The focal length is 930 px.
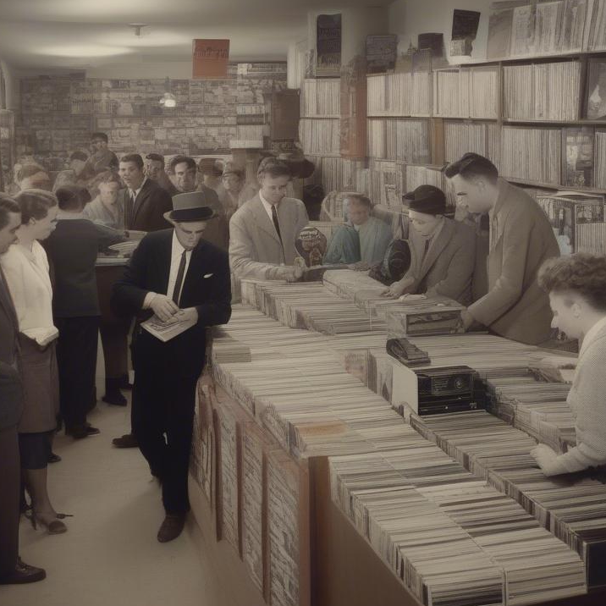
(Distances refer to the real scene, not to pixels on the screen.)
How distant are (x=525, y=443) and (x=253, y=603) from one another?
111 centimetres

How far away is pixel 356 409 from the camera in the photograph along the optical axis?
8.90 ft

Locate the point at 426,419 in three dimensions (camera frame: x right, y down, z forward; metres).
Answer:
(0.33, 0.32, 2.53)

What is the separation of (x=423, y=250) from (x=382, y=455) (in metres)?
2.44

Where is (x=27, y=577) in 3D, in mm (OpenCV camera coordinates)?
(-1139, 1135, 3953)

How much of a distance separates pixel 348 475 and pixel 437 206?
246 cm

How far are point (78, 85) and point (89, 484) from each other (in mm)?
13450

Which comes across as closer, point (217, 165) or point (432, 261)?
point (432, 261)

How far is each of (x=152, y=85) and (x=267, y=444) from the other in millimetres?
15299

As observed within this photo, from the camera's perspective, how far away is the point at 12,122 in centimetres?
1524

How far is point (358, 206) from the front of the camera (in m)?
5.95

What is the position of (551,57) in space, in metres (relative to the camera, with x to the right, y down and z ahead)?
(1.41, -1.39, 5.17)

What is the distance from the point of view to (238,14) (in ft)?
31.8

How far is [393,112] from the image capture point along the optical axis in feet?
26.0

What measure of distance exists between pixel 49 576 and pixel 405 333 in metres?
1.91

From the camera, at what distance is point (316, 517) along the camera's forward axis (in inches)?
91.4

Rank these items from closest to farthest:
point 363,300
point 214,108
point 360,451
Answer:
point 360,451 < point 363,300 < point 214,108

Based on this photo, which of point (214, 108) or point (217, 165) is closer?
point (217, 165)

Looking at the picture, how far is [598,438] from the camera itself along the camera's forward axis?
204cm

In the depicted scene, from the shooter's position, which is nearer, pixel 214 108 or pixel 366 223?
pixel 366 223

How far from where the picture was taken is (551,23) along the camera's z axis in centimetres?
500

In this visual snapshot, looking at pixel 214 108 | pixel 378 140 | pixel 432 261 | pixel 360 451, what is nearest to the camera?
pixel 360 451

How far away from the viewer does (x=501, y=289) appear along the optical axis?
3.59m
